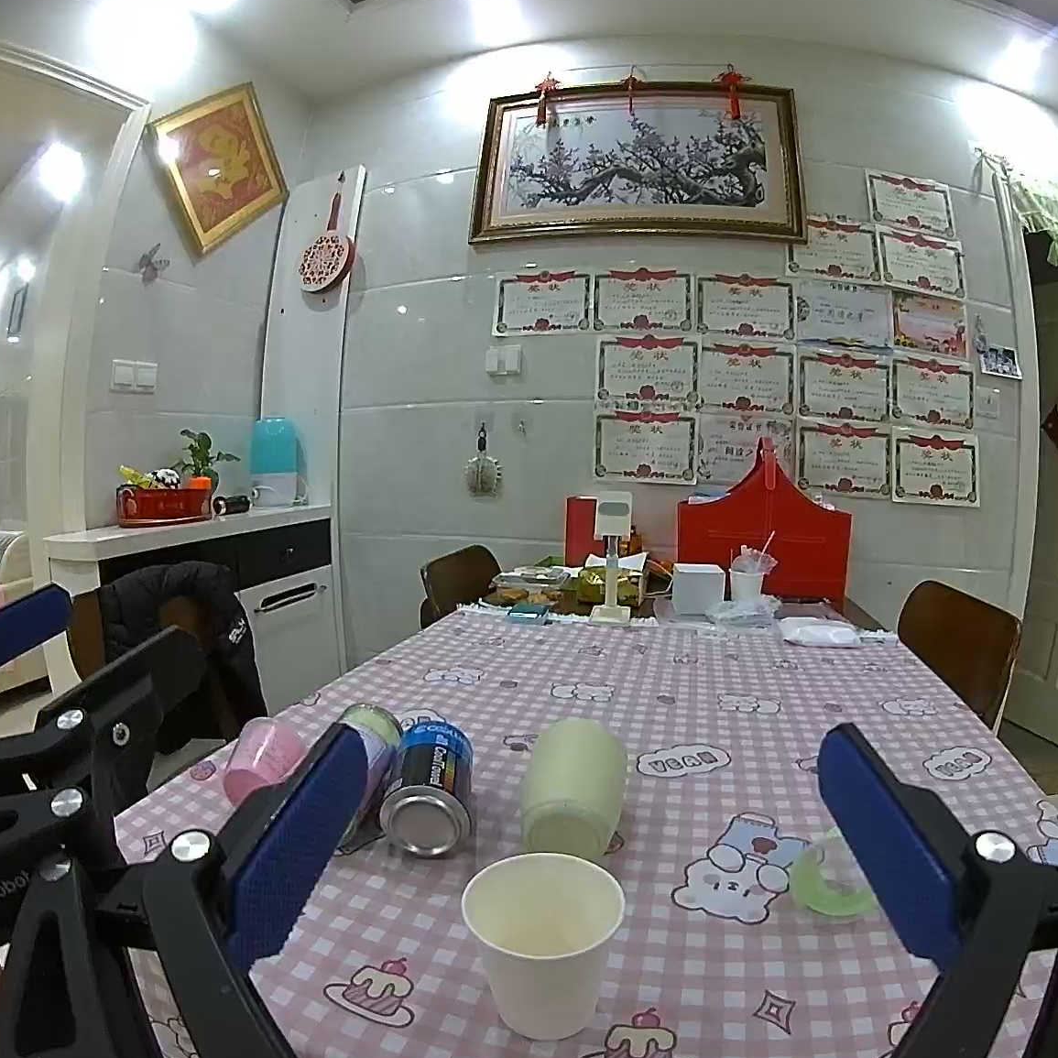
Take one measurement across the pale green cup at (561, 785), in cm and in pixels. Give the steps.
Actual size ≈ 7.3 cm
Endpoints: (522, 780), (623, 795)
Apparent size = √((623 − 522)² + (795 − 780)²) = 102 px
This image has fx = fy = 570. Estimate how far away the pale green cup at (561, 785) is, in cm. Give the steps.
Depth = focal length × actual size ÷ apparent size = 570 × 7.3 ÷ 102 = 40.8 cm
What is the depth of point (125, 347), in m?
1.054
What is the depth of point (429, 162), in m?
1.453
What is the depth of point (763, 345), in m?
1.383
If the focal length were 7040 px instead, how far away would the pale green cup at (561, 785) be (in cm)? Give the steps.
Depth = focal length × actual size ÷ apparent size = 7040 × 7.3 ÷ 102 = 503.8 cm
